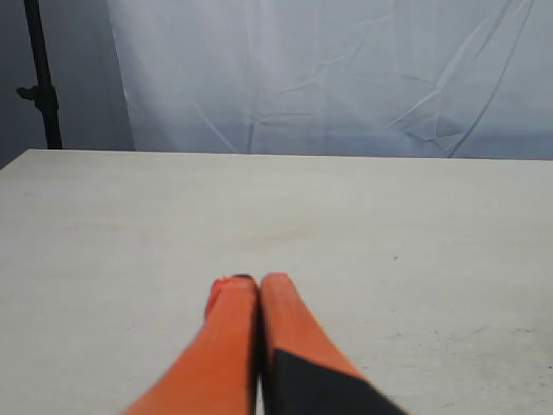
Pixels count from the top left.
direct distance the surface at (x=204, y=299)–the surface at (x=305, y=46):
40.7 cm
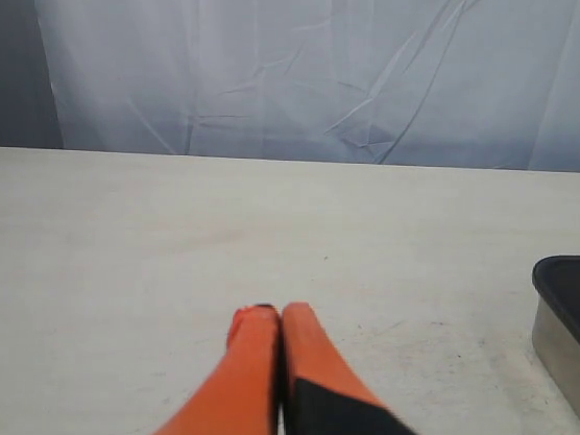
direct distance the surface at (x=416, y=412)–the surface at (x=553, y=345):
11.2 cm
